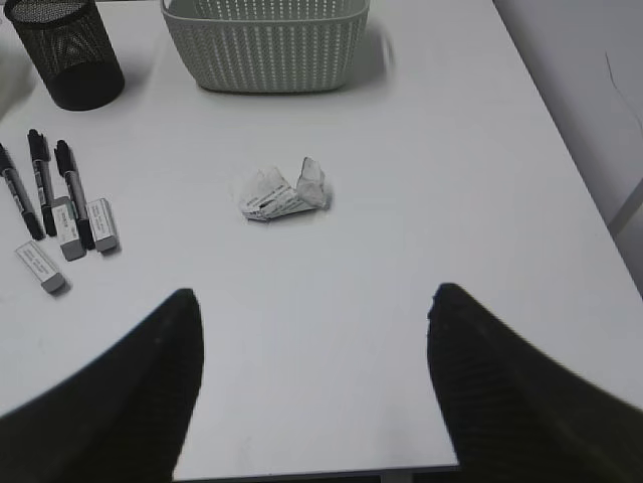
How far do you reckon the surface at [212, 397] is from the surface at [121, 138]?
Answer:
279 millimeters
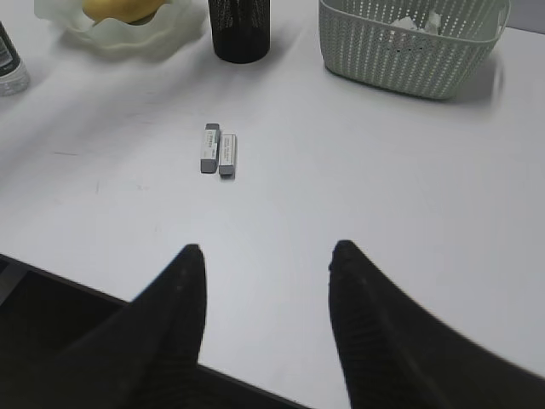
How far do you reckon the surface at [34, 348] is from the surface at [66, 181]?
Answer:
792 millimeters
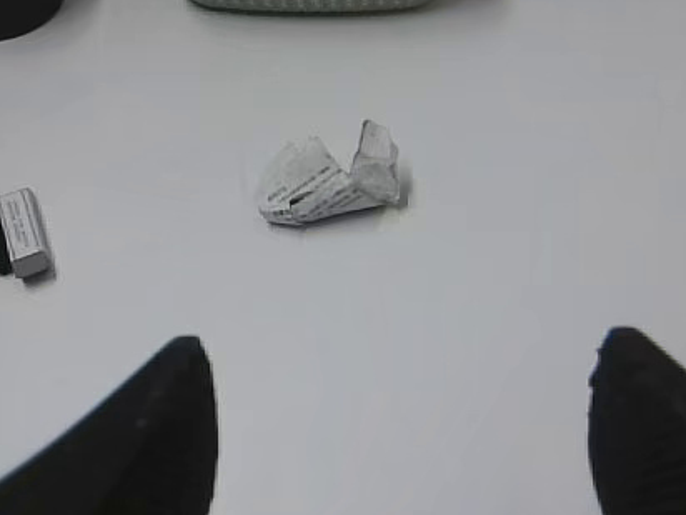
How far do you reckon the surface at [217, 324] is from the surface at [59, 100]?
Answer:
185 millimeters
